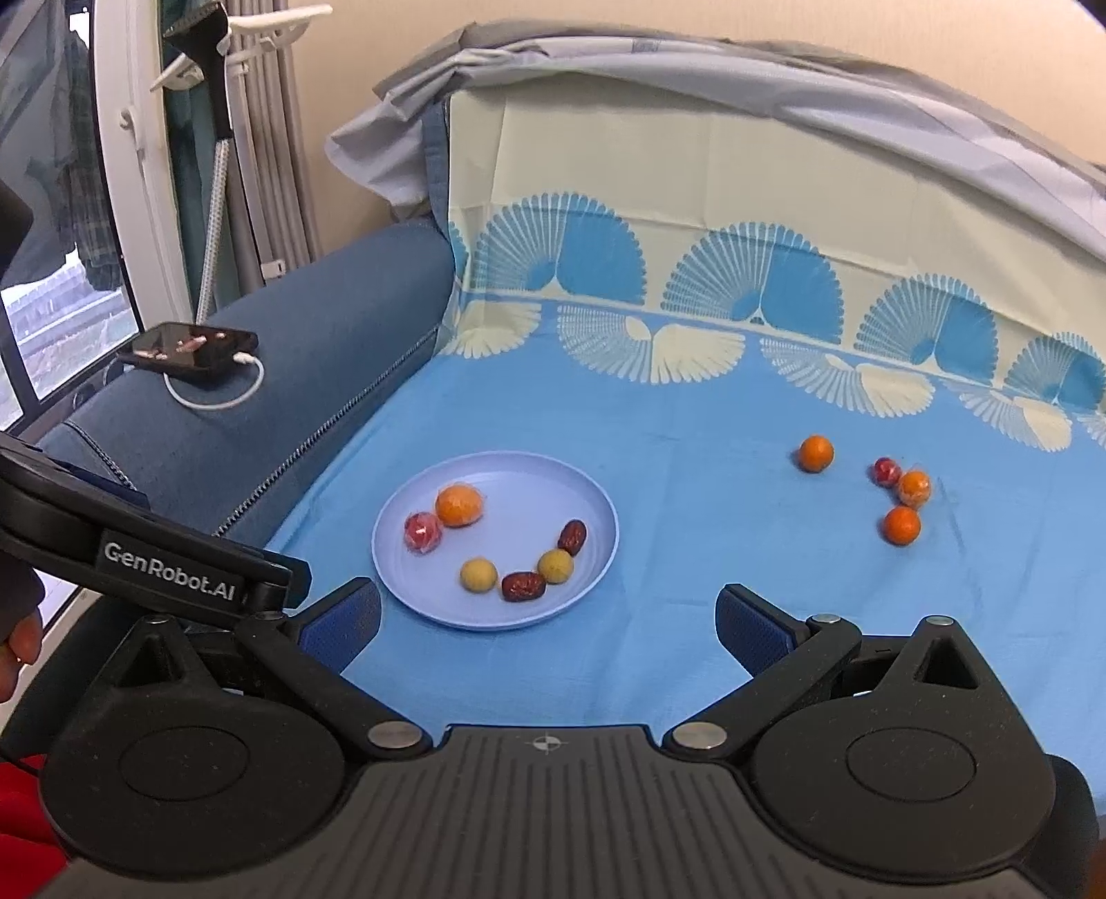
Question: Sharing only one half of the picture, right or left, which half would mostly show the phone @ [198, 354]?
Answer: Left

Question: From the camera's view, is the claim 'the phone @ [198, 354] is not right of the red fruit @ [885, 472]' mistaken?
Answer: No

